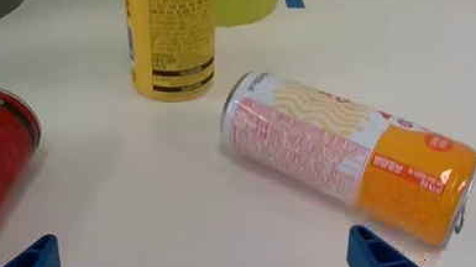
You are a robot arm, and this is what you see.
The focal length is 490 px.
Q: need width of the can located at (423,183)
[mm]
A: Just about 51 millimetres.
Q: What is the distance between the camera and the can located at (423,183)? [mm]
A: The can located at (423,183) sits about 225 millimetres away.
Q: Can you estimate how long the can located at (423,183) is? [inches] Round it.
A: It measures roughly 5 inches.
